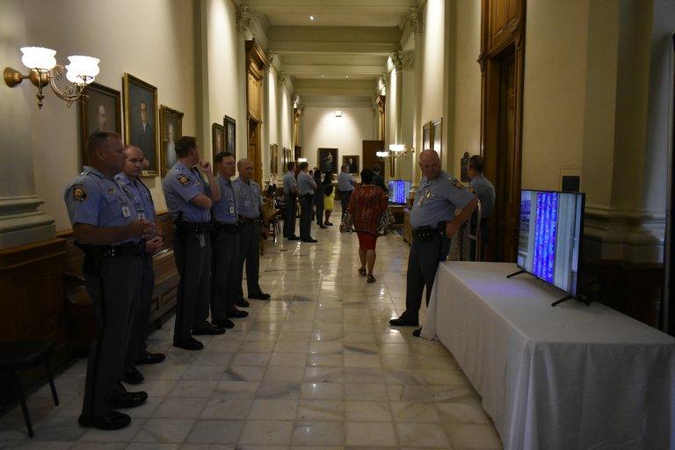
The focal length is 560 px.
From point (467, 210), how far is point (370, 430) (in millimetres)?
2145

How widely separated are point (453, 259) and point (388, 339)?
6.59 feet

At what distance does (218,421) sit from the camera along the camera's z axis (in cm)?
334

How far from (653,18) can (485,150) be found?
11.7 feet

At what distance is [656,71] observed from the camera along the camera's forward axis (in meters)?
3.39

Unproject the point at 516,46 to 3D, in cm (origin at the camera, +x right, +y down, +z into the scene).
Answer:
(182, -182, 576)

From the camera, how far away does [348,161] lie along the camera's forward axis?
27000 mm

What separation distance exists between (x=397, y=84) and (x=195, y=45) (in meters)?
8.50

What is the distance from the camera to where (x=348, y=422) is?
10.9ft

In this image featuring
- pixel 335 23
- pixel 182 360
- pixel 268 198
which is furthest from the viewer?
pixel 335 23

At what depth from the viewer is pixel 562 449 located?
2.58 m

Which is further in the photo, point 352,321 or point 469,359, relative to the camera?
point 352,321

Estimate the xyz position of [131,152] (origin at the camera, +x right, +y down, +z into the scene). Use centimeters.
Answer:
(-138, -49, 379)

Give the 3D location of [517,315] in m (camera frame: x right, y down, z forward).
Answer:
(0.93, 0.47, 2.91)

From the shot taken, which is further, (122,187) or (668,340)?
(122,187)

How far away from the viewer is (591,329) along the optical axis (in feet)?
8.92

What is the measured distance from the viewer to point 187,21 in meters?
8.39

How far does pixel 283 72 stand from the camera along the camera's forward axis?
19.8m

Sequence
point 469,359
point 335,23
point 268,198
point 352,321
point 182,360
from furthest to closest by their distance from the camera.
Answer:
point 335,23 > point 268,198 > point 352,321 > point 182,360 > point 469,359

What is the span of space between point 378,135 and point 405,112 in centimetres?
878

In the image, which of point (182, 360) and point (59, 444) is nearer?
point (59, 444)

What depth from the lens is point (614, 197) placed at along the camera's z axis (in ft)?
11.7

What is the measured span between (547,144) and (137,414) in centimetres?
391
